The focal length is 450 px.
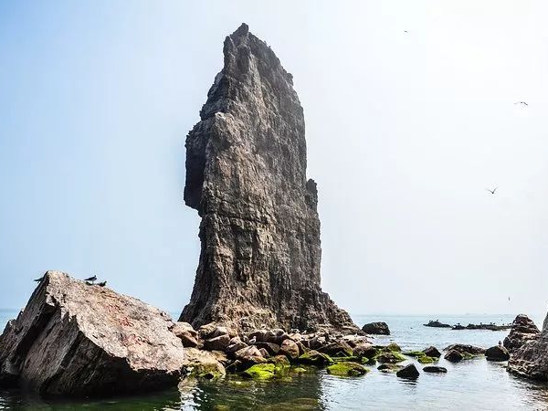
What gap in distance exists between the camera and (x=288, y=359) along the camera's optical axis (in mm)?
31877

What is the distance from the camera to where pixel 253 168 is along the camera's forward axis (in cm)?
5597

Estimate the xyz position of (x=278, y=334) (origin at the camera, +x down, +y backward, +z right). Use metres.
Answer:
(9.78, -34.13, 0.30)

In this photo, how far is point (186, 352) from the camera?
27292 mm

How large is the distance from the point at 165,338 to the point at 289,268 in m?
38.3

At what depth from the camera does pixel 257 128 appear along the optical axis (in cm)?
6013

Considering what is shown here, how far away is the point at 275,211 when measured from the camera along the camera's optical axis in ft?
195

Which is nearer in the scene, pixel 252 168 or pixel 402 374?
pixel 402 374

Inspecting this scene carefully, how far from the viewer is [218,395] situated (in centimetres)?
1961

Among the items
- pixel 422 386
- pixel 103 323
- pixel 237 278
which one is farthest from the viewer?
pixel 237 278

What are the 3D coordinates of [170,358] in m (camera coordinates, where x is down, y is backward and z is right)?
(6.99, -20.55, -4.74)

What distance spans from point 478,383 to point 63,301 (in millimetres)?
23486

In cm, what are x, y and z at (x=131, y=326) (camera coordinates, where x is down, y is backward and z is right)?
(552, -2049, -648)

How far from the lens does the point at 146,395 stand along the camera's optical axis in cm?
1876

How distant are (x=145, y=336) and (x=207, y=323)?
23.9 metres

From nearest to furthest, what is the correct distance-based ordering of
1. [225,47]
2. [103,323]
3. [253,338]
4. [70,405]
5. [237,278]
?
[70,405] → [103,323] → [253,338] → [237,278] → [225,47]

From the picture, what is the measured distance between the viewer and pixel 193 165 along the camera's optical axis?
61015 millimetres

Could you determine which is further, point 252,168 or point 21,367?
point 252,168

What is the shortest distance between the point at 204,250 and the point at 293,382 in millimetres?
26485

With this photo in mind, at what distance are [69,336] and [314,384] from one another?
12427 millimetres

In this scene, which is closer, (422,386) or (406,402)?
(406,402)

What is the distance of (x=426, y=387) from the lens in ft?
80.3

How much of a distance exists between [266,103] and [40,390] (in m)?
52.0
